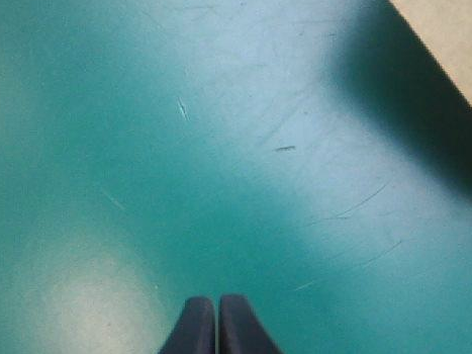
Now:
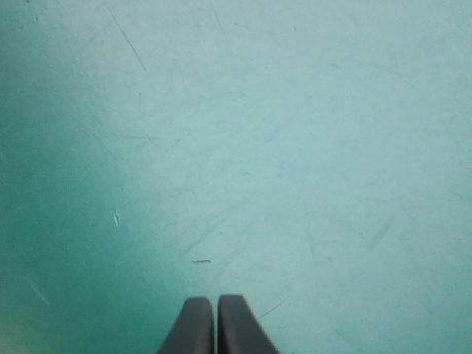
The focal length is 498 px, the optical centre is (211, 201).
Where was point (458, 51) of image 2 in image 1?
out of view
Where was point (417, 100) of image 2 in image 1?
out of view
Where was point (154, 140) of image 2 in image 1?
[215, 7]
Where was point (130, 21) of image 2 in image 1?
out of view
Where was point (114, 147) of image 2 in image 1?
[170, 23]
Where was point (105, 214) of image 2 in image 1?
[170, 105]
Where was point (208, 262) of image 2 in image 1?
[293, 148]
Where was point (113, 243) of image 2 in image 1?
[183, 137]
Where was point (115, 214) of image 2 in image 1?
[181, 104]
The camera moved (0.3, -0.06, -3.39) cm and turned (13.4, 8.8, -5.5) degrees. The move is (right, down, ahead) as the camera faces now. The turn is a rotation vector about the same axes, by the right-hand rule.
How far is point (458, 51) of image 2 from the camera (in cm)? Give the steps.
Match in image 1: out of view, so can't triangulate
Depth ≈ 29.5 cm
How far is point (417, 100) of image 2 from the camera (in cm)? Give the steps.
Match in image 1: out of view, so can't triangulate
Depth ≈ 28.7 cm
